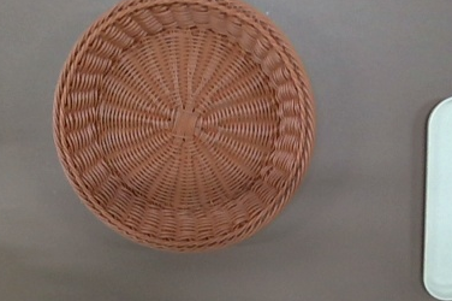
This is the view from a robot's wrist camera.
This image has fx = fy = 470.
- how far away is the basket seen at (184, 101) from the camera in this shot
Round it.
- 56cm
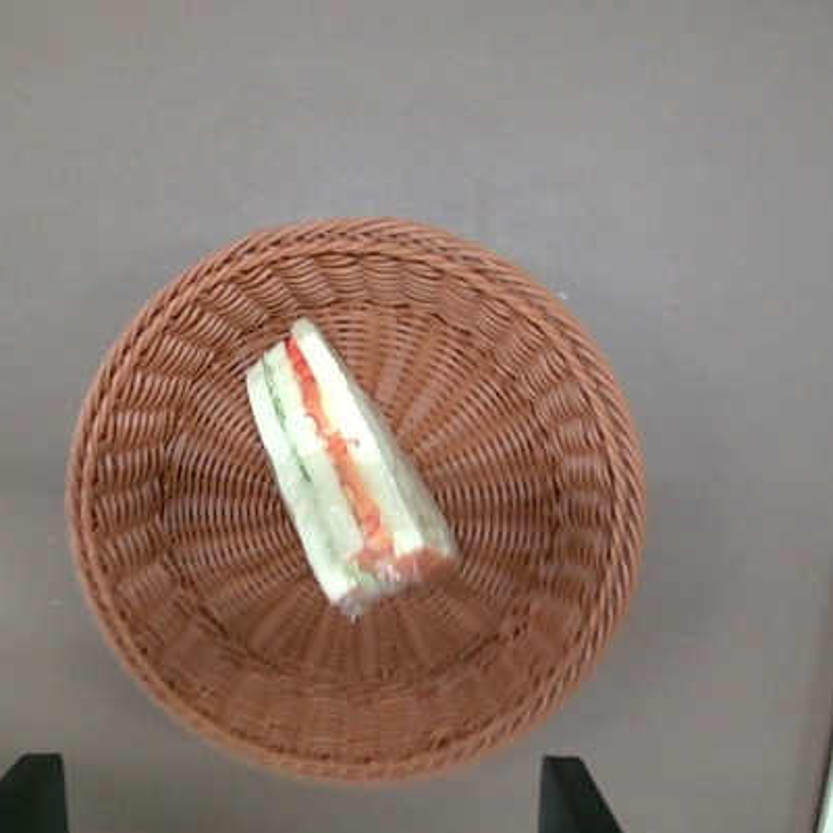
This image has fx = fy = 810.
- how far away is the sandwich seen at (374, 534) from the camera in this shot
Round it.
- 34cm
